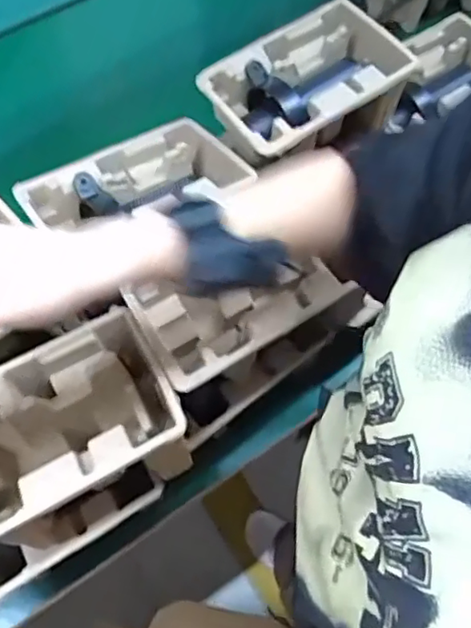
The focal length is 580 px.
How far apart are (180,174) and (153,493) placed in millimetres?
342

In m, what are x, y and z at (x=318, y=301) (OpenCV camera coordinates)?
(0.076, -0.012, 0.533)

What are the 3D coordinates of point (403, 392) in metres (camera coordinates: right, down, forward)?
(0.086, 0.040, 0.304)

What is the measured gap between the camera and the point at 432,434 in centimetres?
28.6

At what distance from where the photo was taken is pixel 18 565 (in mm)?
585

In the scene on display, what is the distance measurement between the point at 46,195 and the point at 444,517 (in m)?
0.50

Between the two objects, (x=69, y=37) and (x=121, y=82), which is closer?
(x=69, y=37)

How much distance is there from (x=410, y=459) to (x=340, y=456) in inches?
5.26

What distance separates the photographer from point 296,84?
66.8 cm

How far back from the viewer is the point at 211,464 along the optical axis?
27.14 inches

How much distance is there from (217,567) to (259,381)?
92.4 centimetres

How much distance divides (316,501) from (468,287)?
0.25 m

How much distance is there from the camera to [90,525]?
1.906ft

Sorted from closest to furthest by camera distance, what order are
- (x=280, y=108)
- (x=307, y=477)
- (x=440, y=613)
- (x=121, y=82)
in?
(x=440, y=613)
(x=307, y=477)
(x=280, y=108)
(x=121, y=82)

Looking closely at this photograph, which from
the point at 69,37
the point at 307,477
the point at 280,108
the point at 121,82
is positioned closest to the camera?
the point at 307,477

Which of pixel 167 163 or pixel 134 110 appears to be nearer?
pixel 167 163

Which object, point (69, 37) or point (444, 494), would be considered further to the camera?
point (69, 37)

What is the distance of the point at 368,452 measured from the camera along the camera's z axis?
339 mm

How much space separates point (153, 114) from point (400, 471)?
135.1 centimetres

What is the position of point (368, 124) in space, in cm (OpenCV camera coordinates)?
(16.4, -23.2, 69.4)

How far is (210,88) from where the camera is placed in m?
0.66

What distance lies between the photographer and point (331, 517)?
0.44 m

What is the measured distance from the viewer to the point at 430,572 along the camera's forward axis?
0.930 ft
